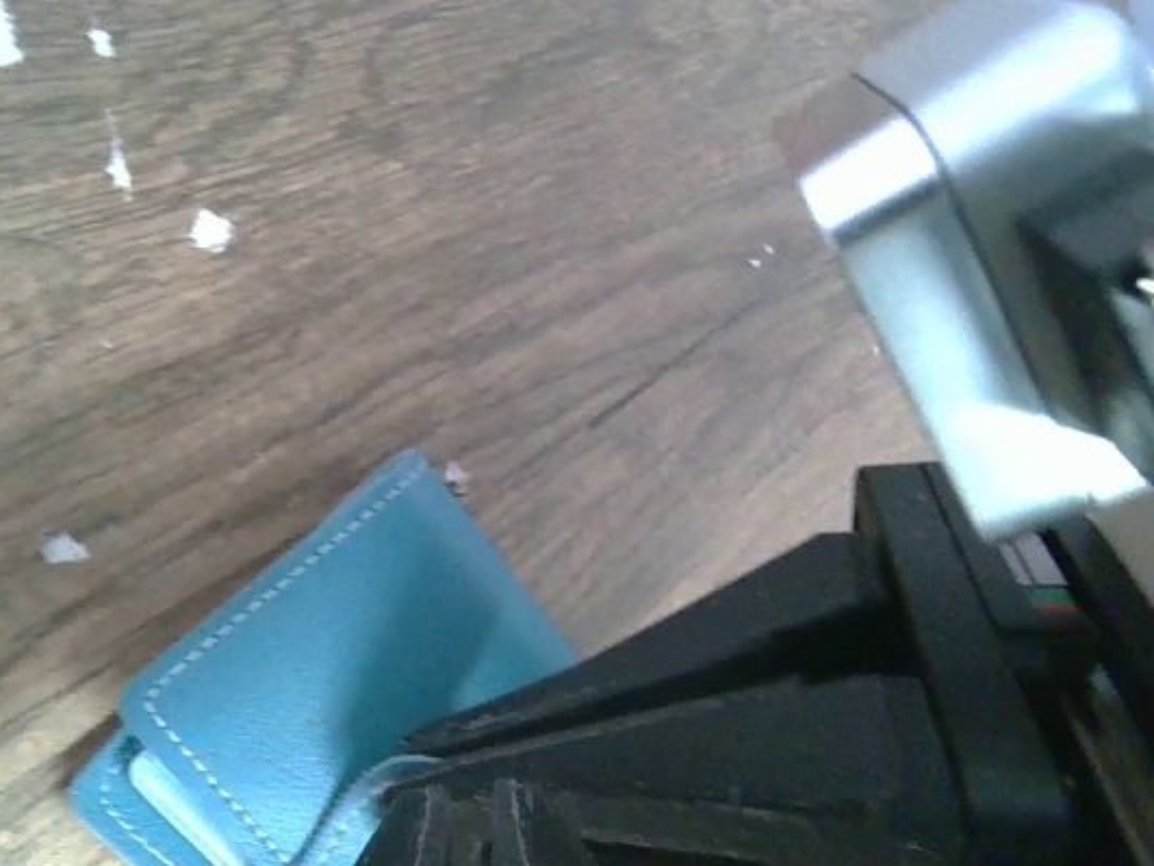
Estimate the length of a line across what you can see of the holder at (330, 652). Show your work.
Physical size ≈ 4.0 cm
Edge pixels: (221, 608), (400, 779)
Size in pixels = √((400 − 221)² + (779 − 608)²) = 248 px
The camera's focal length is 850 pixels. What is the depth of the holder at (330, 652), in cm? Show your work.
Distance from the camera = focal length × physical size / size in pixels = 850 × 4.0 / 248 = 13.7 cm
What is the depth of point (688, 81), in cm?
23.0
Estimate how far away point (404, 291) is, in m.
0.18
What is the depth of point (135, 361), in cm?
14.6
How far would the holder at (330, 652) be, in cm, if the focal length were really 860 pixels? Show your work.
Distance from the camera = focal length × physical size / size in pixels = 860 × 4.0 / 248 = 13.9 cm
